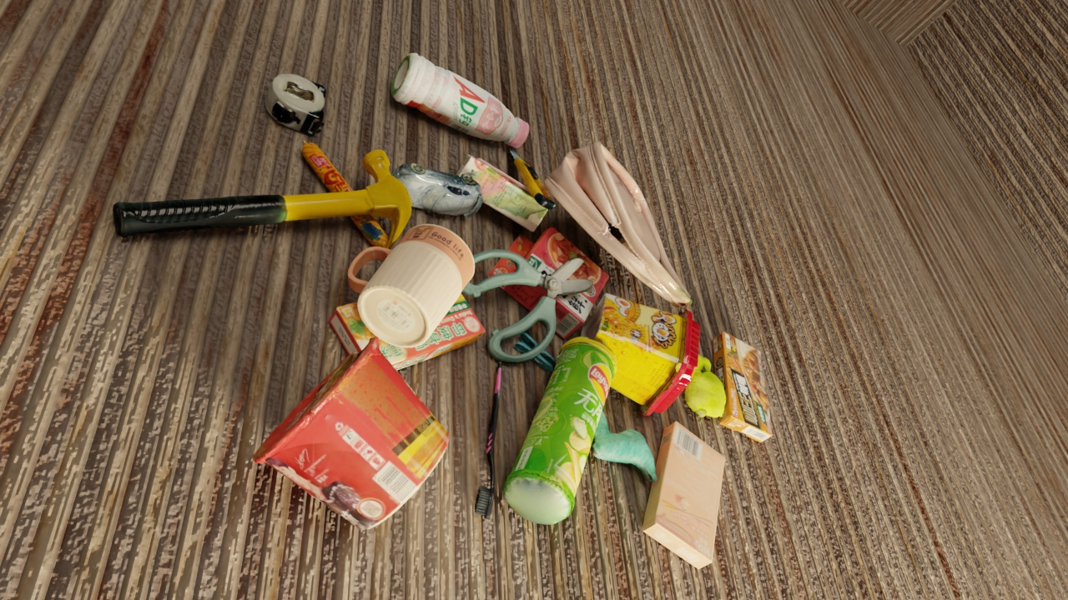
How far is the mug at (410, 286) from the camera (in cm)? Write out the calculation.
Opposite edges: (452, 231), (372, 333)
Physical span parallel to the image plane: about 13.1 cm
Span in pixels = sqrt((452 - 372)^2 + (333 - 231)^2) = 130 px
Focal length: about 770 px
Depth = focal length * physical span / span in pixels = 770 * 13.1 / 130 = 77.6 cm
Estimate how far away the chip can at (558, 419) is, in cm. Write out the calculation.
Opposite edges: (601, 343), (526, 520)
Physical span parallel to the image plane: about 20.5 cm
Span in pixels = sqrt((601 - 526)^2 + (520 - 343)^2) = 192 px
Depth = focal length * physical span / span in pixels = 770 * 20.5 / 192 = 82.2 cm
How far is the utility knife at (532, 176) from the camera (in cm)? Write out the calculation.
Opposite edges: (512, 149), (548, 209)
Physical span parallel to the image plane: about 9.4 cm
Span in pixels = sqrt((548 - 512)^2 + (209 - 149)^2) = 70 px
Depth = focal length * physical span / span in pixels = 770 * 9.4 / 70 = 103.4 cm
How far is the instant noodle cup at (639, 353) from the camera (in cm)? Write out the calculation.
Opposite edges: (643, 305), (644, 416)
Physical span parallel to the image plane: about 13.6 cm
Span in pixels = sqrt((644 - 643)^2 + (416 - 305)^2) = 111 px
Depth = focal length * physical span / span in pixels = 770 * 13.6 / 111 = 94.3 cm
